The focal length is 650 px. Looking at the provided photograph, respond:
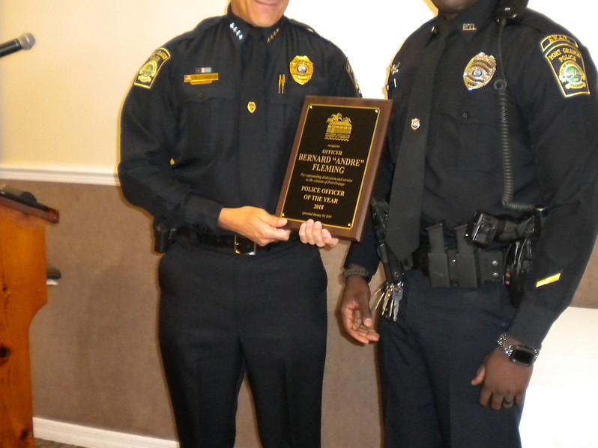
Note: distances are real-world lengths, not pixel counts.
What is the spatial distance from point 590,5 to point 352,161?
108cm

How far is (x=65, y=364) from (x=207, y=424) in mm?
1271

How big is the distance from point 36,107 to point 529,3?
6.60 feet

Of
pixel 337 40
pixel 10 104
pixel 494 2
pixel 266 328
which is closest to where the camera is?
pixel 494 2

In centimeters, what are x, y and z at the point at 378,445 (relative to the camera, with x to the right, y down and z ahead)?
(32, 87, 258)

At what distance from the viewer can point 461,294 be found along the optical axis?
4.86ft

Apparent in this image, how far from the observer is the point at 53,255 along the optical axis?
289cm

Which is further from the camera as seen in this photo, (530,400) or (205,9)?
(205,9)

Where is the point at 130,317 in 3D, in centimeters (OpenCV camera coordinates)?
(-70, 39, 280)

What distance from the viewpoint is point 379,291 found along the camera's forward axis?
1.72m

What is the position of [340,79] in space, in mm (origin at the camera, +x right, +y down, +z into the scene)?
(125, -436, 1939)

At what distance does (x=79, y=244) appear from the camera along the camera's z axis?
2.82 m

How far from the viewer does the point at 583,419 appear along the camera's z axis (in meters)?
1.56

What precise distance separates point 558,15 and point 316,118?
100 centimetres

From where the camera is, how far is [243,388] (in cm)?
270

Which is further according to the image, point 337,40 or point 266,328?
point 337,40

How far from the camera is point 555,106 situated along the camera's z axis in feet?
4.42

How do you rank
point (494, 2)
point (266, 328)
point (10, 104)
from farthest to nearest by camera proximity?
point (10, 104)
point (266, 328)
point (494, 2)

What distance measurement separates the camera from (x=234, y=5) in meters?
1.85

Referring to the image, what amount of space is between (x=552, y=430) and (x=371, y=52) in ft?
4.63

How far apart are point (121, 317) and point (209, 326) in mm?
1102

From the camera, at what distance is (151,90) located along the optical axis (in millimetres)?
1873

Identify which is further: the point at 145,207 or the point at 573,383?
the point at 145,207
